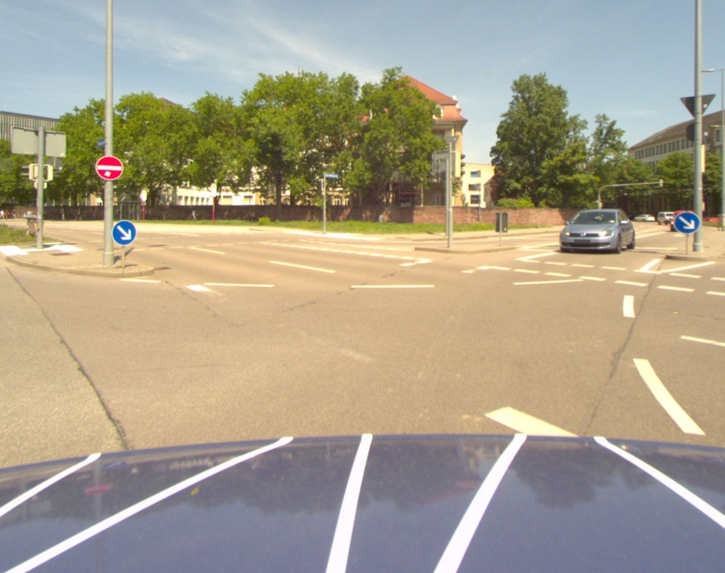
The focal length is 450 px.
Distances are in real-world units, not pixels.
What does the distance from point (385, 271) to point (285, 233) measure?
54.1 feet

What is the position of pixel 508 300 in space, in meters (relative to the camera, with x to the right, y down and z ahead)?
(2.46, 0.20, 7.75)

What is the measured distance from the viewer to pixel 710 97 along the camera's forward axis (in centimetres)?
1207

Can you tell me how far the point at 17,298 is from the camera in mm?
8965

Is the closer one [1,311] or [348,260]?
[1,311]

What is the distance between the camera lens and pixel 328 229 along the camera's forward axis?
28906 millimetres

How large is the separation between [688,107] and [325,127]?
46.1 metres

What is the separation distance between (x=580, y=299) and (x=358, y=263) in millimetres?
6316

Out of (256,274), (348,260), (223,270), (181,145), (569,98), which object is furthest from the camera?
(569,98)

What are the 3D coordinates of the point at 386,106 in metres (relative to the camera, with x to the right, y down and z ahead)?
(3.04, -22.46, 53.83)

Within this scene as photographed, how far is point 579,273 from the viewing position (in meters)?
10.3

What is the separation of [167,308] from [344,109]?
48.0 m

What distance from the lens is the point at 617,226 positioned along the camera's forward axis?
14790 mm

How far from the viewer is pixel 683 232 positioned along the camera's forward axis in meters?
12.0

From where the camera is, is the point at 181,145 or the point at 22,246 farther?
the point at 181,145

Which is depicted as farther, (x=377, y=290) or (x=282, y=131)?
(x=282, y=131)

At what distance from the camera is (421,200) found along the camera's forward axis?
67.5 metres

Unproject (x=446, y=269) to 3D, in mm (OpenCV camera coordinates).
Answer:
(2066, -452, 11208)

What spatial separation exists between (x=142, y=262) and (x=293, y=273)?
5678mm

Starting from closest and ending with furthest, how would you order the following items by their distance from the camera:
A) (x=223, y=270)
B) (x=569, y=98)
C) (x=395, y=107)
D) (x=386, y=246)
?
(x=223, y=270), (x=386, y=246), (x=395, y=107), (x=569, y=98)

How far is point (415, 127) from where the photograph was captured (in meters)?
50.3

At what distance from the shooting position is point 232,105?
180 feet

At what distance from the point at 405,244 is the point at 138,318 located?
14725 millimetres
